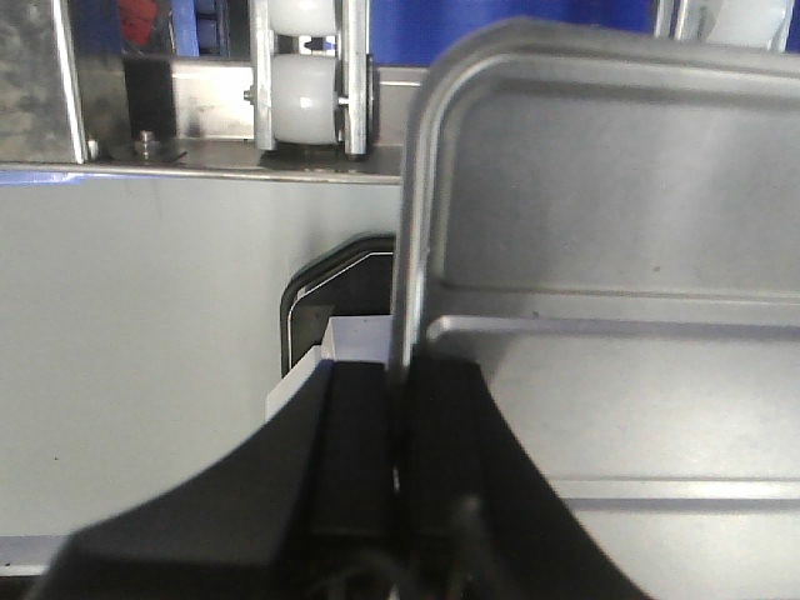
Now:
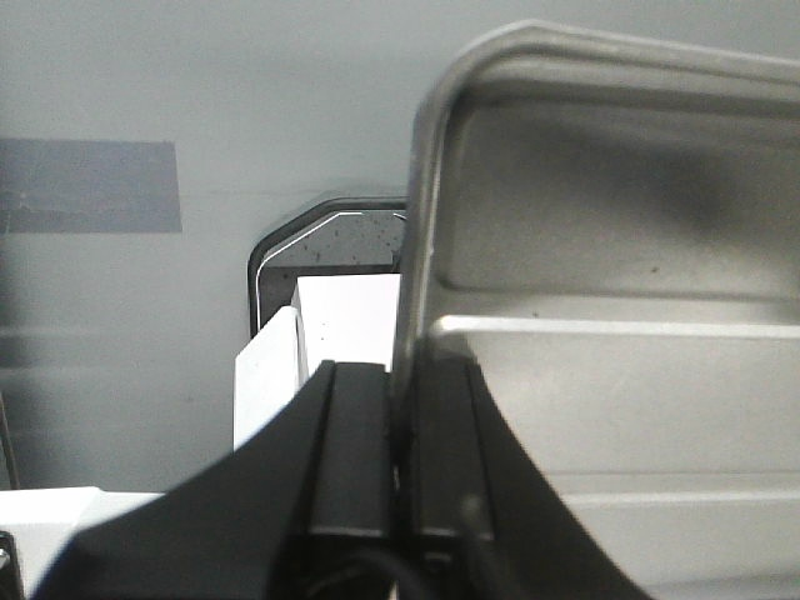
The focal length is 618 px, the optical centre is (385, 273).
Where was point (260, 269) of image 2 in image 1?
[293, 308]
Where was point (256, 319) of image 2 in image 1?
[288, 358]
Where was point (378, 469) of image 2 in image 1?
on the gripper
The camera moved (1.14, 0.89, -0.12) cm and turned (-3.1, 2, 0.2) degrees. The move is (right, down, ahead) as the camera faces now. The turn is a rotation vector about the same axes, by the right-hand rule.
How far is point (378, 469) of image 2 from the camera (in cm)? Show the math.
In image 1: it moves with the camera, so can't triangulate
Estimated depth ~ 9.0 cm
